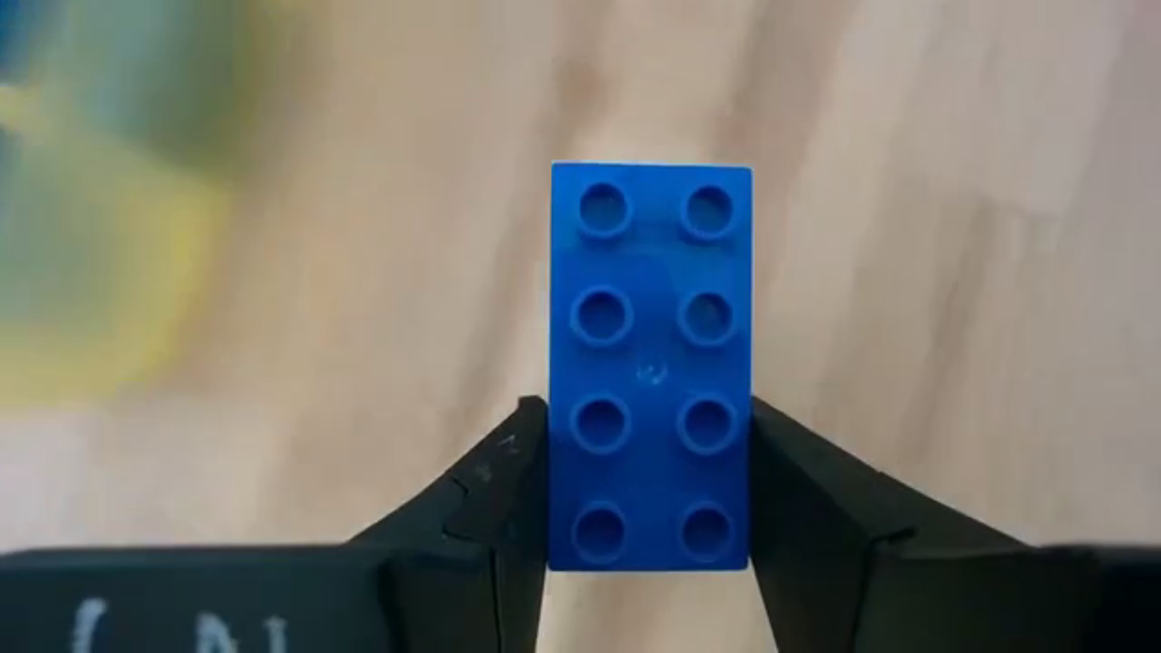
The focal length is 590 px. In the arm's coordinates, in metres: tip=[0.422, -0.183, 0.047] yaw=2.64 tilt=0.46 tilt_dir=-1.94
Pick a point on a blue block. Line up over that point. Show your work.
Blue block: at (648, 363)
Going straight down, the gripper lands at: (639, 433)
Offset right in the picture ≈ 0.001 m
Offset up in the picture ≈ 0.012 m
Picture right, in the arm's axes = (cos(yaw), sin(yaw)) = (cos(2.64), sin(2.64)) = (-0.877, 0.481)
Picture up, in the arm's axes = (-sin(yaw), cos(yaw)) = (-0.481, -0.877)
Move = offset right × picture right + offset up × picture up = 0.001 × (-0.877, 0.481) + 0.012 × (-0.481, -0.877) = (-0.007, -0.010) m
Target = tip + move = (0.422, -0.183) + (-0.007, -0.010) = (0.415, -0.193) m
Length of the move = √((-0.007)² + (-0.010)²) = 0.012 m
Lined up to begin with (within 0.02 m)? 0.012 < 0.02, so yes
